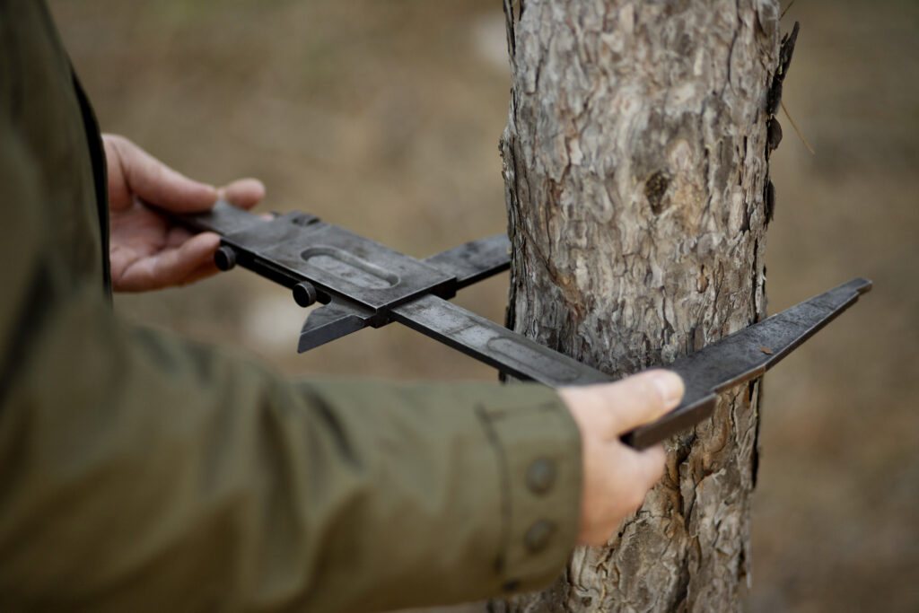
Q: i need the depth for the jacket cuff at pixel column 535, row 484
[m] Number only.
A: 0.661
